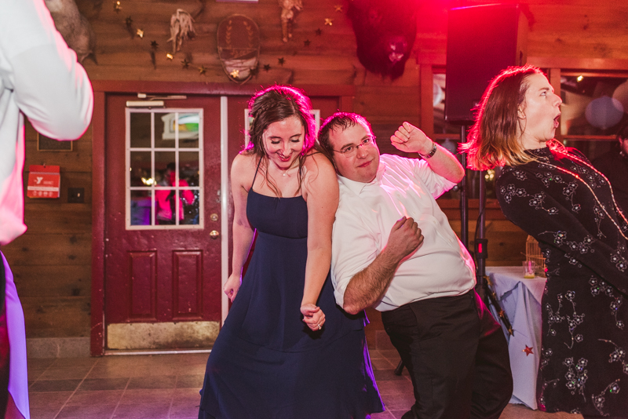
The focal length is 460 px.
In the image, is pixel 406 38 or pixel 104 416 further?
pixel 406 38

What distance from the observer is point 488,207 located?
3.98 metres

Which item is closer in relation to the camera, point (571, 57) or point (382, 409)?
point (382, 409)

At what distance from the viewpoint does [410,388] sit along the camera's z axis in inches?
117

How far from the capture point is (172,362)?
3.54 m

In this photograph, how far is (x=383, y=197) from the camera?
5.25ft

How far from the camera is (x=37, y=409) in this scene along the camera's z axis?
265 centimetres

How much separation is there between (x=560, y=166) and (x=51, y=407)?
2.93 metres

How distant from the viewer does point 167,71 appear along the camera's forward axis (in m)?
3.75

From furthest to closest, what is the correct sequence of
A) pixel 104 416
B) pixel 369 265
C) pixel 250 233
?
1. pixel 104 416
2. pixel 250 233
3. pixel 369 265

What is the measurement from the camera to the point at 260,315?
5.24 feet

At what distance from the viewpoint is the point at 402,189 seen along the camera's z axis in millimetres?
1665

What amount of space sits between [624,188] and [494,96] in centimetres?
196

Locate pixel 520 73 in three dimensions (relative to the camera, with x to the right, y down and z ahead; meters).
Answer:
(0.72, -0.47, 1.58)

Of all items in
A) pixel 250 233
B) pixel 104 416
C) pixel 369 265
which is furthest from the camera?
pixel 104 416

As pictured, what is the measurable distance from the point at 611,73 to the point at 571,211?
356 centimetres

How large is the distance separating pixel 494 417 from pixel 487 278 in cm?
126

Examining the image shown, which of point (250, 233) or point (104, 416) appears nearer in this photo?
point (250, 233)

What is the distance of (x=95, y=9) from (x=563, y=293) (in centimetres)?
387

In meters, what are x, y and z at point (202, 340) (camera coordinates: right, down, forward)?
(-0.92, 1.09, 3.80)

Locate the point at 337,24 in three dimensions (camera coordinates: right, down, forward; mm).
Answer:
(203, -1564, 3869)

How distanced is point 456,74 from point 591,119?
1.97 metres

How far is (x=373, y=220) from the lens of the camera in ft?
5.14
